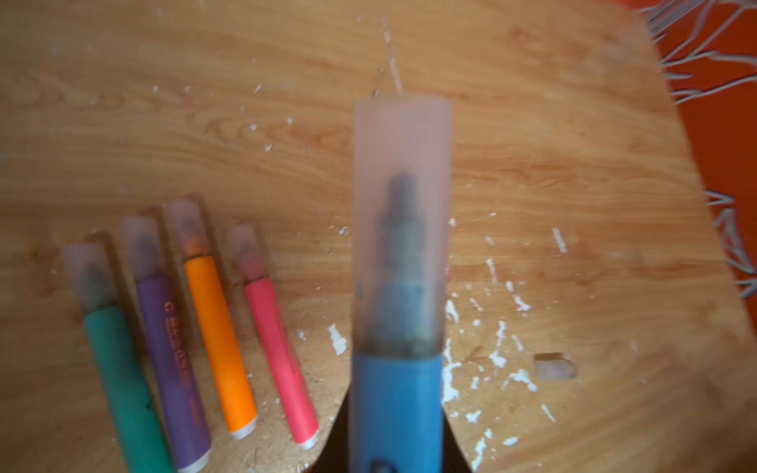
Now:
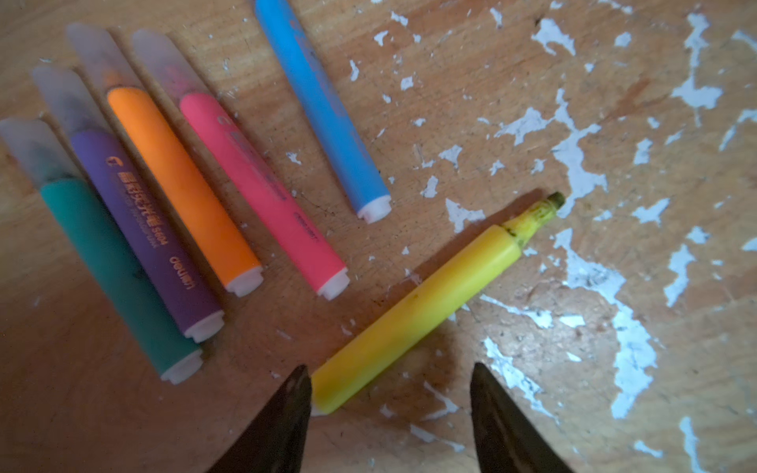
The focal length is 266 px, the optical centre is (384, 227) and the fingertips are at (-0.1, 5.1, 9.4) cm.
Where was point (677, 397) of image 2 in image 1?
out of view
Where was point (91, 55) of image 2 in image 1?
[182, 221]
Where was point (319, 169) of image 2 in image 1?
[317, 347]
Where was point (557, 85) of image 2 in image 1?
[448, 336]
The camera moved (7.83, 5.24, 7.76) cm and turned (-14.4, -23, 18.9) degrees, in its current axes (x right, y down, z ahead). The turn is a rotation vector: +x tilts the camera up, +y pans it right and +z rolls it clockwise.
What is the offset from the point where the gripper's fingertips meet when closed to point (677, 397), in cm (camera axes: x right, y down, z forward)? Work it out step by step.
Same point in image 1: out of view, so can't triangulate
Estimated depth ≈ 10.2 cm
Right of the camera ≈ 11.2 cm
Down from the camera ≈ 6.1 cm
From the fingertips = (right, down, depth) - fingertips = (11.2, 6.1, 10.2) - (-0.1, 5.1, 9.4) = (11.3, 1.0, 0.8) cm
Between the fingers? no
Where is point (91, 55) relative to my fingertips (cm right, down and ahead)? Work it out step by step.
Same point in image 1: (182, 221)
Lens distortion: small
Without the rotation = (182, 221) rotated by (14.4, 23, -18.9) degrees = (311, 200)
Shift in x = 311 - 91 = 220 px
Pixels from centre = 311 - 384 = -73 px
Depth = (focal length × move right - pixels from centre × move ahead) / shift = (266 × 7.83 - (-73) × 7.76) / 220 = (2082.78 - (-566.48)) / 220 = 2649.26 / 220 = 12.0 cm
Right of the camera ≈ -13.3 cm
Down from the camera ≈ -7.3 cm
From the fingertips = (right, down, depth) - fingertips = (-13.3, -7.3, 12.0) - (-0.1, 5.1, 9.4) = (-13.2, -12.4, 2.6) cm
Between the fingers? no
